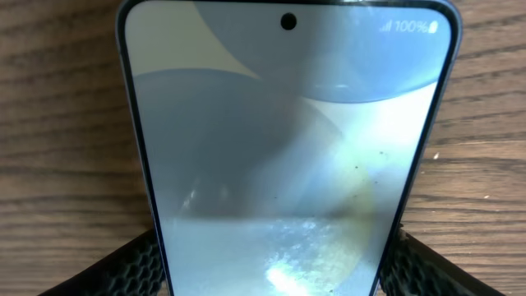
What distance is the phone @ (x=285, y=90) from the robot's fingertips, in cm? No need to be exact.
6 cm.
